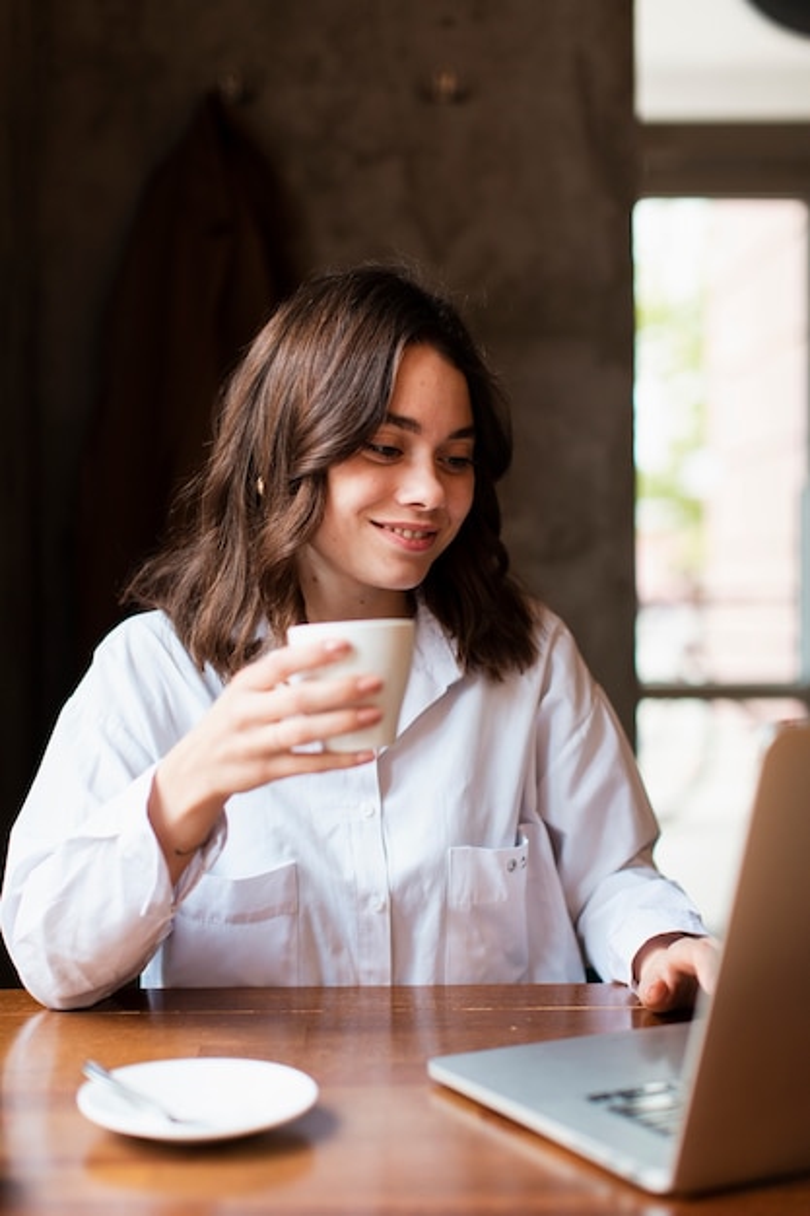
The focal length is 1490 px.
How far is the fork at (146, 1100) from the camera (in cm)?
95.5
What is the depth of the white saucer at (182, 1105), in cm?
97.2
